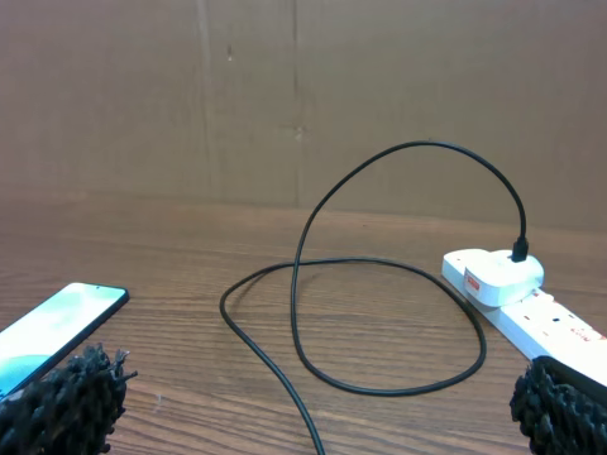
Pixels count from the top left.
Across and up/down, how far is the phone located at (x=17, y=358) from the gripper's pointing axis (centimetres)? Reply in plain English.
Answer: The alignment correction needed for the phone located at (x=17, y=358) in the tool frame is 26.5 cm left and 17.3 cm down.
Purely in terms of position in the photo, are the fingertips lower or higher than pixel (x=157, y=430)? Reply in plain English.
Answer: The fingertips are higher in the photo.
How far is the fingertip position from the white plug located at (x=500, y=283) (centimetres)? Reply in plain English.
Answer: The white plug located at (x=500, y=283) is 31.6 cm away.
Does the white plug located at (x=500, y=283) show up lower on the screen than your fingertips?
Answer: No.
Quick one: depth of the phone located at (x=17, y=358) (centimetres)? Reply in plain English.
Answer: The camera is 34.3 cm from the phone located at (x=17, y=358).
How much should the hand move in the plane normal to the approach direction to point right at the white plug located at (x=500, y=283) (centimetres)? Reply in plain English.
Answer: To line the gripper up with the white plug located at (x=500, y=283) in its own frame, it should move 15.3 cm right and 13.0 cm down.
